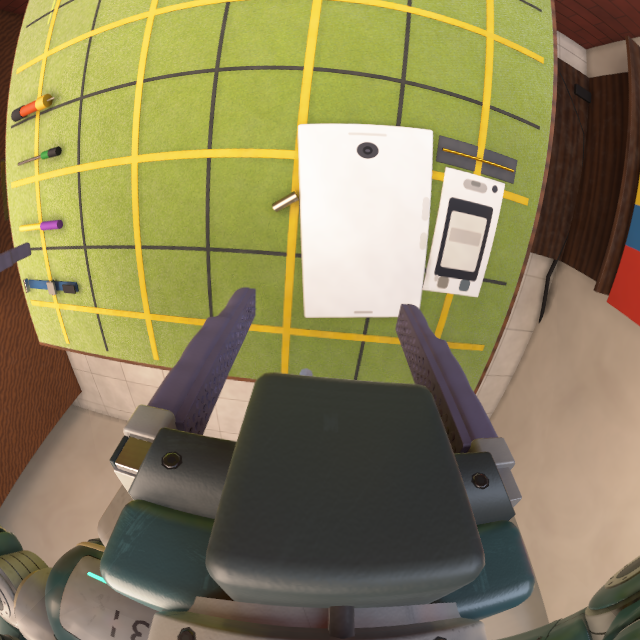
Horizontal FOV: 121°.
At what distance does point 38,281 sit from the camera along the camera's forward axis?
55.5cm

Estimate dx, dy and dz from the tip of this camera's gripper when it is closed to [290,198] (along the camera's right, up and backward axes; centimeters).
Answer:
(-5.4, 19.7, -30.7)

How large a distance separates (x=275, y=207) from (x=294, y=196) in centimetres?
3.7

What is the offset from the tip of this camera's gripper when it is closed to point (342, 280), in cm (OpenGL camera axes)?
(3.7, 6.7, -38.4)

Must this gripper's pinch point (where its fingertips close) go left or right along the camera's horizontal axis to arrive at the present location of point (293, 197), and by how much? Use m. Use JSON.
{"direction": "left", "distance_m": 0.048}

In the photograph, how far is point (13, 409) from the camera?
1047 millimetres

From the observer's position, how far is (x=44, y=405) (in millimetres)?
1329

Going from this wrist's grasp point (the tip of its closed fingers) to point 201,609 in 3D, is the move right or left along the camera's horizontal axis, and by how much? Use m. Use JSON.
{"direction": "left", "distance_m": 0.022}

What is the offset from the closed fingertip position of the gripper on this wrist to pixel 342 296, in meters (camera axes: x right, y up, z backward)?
(0.038, 0.038, -0.399)

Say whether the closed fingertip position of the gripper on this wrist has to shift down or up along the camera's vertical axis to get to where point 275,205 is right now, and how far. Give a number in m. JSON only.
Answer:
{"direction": "up", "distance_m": 0.187}

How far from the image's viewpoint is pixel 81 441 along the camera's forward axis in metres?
1.574

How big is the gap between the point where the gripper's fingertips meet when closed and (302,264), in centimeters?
38.6

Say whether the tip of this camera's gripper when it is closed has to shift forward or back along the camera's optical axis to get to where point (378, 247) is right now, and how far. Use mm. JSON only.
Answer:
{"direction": "forward", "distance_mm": 353}

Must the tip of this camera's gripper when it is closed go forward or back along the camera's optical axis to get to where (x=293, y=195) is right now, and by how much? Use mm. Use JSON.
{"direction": "forward", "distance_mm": 305}

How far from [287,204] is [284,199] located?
10 millimetres

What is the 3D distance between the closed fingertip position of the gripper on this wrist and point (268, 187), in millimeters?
396

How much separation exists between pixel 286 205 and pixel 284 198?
0.042 feet

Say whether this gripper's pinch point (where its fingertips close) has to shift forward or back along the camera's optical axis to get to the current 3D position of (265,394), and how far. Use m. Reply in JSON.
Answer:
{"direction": "back", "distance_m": 0.123}

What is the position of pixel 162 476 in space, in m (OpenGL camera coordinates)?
(-0.032, -0.031, -0.049)

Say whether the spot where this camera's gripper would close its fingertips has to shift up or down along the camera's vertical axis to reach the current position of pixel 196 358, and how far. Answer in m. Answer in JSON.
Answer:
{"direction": "down", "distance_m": 0.020}
